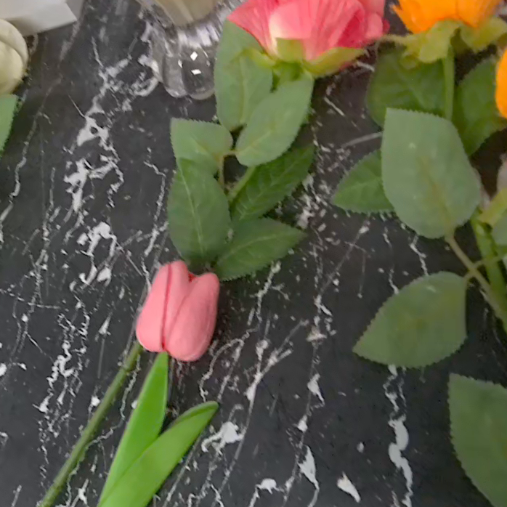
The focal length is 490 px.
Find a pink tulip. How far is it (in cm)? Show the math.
Pixel: (179, 311)
Opposite edges: (167, 352), (192, 273)
Apparent size = sqrt((192 - 167)^2 + (352 - 273)^2) = 83 px
True size: about 3.8 cm
Depth = focal length * true size / apparent size = 490 * 3.8 / 83 = 22.4 cm
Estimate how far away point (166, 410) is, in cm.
25.5
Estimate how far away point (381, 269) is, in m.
0.23
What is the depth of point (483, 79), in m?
0.22
